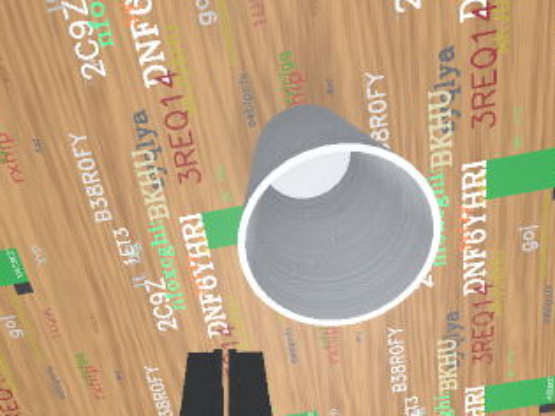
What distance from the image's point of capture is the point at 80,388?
1.308ft

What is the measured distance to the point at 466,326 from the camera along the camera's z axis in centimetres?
40.3

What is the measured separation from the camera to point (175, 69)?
0.323 meters

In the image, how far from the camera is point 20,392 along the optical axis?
1.299 ft

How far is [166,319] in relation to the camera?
0.382 metres

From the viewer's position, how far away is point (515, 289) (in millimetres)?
394

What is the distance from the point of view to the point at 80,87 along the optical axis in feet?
1.054

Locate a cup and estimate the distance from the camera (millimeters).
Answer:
[333,221], 325 millimeters

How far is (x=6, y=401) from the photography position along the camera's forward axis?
0.398m
